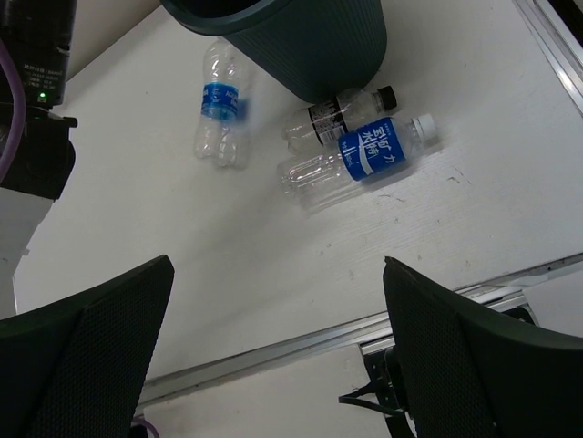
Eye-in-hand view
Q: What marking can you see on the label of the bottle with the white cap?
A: It has white writing on a blue background.
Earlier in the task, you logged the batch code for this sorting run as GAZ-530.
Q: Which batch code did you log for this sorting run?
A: GAZ-530
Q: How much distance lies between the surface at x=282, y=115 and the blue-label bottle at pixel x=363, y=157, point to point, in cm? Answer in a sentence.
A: From the surface at x=282, y=115 to the blue-label bottle at pixel x=363, y=157 it is 18.7 cm.
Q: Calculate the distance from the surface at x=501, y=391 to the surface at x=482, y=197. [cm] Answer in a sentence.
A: The Euclidean distance from the surface at x=501, y=391 to the surface at x=482, y=197 measures 41.3 cm.
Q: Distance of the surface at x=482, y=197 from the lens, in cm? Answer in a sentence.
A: The distance between the lens and the surface at x=482, y=197 is 42.7 cm.
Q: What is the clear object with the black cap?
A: It is a plastic bottle with a dark label.
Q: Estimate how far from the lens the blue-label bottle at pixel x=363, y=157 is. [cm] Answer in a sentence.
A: From the lens, the blue-label bottle at pixel x=363, y=157 is about 43.6 cm away.
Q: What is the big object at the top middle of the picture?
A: A dark green bin
